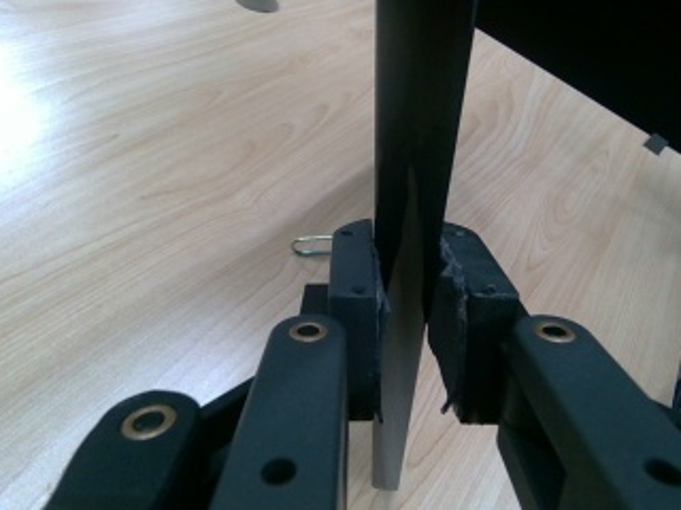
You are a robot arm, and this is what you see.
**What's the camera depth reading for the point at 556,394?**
Depth: 59 millimetres.

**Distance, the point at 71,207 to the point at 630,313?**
Estimated: 403 millimetres.

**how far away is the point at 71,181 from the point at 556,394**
It's about 312 millimetres.

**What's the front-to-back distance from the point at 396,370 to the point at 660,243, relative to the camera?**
The gap is 299 millimetres.

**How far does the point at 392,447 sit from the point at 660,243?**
It comes to 382 millimetres.

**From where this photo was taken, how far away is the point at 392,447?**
Looks like 174 millimetres.

